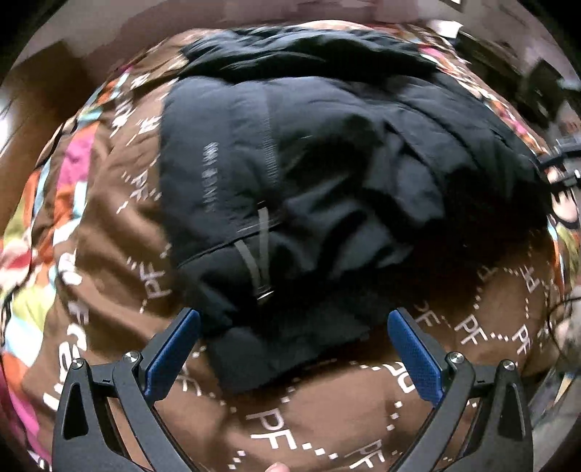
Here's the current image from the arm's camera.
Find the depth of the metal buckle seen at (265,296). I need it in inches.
Roughly 4.9 inches from the viewpoint.

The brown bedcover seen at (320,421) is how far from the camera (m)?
Around 0.108 metres.

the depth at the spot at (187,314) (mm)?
100 millimetres.

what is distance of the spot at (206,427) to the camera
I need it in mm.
It's roughly 106 millimetres from the lens.

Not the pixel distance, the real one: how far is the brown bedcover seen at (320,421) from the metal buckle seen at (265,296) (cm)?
Best guess: 9.0 centimetres.

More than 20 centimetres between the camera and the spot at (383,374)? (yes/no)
no

